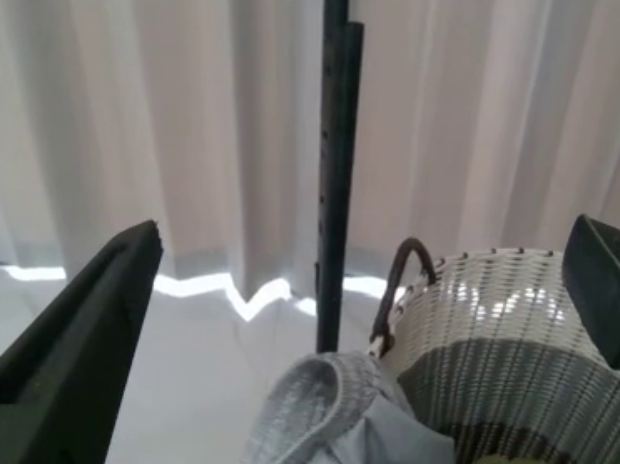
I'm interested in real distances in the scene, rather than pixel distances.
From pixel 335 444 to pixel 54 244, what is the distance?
112.8 centimetres

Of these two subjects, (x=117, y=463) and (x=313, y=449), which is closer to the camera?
(x=313, y=449)

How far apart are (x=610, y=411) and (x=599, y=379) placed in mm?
43

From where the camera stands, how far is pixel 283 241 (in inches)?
50.20

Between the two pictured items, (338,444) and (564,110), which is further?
(564,110)

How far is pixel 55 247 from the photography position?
51.95 inches

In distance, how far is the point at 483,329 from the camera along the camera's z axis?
2.412 ft

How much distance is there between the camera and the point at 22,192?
4.119ft

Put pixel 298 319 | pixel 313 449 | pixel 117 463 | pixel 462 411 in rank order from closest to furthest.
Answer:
pixel 313 449 < pixel 462 411 < pixel 117 463 < pixel 298 319

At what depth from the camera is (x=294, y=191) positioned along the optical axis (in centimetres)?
120.8

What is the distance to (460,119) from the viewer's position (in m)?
1.13

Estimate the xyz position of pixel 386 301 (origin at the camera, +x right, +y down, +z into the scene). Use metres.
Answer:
(0.075, 0.068, 0.524)

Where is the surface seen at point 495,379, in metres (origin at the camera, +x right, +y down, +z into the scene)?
(0.271, 0.216, 0.774)

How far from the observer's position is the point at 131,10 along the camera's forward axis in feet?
3.43

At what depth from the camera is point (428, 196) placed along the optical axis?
1.22 m

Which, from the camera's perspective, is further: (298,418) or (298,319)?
(298,319)

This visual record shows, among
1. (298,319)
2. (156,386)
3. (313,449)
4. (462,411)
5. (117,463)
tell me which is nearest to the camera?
(313,449)

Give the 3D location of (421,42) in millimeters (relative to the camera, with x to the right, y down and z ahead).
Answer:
(218, -367, 1056)

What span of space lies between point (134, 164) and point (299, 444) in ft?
3.19

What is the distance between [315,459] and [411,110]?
2.840 ft

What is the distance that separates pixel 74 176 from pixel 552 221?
1076 millimetres

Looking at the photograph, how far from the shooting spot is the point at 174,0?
1.05 metres

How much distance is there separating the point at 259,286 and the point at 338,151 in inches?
34.13
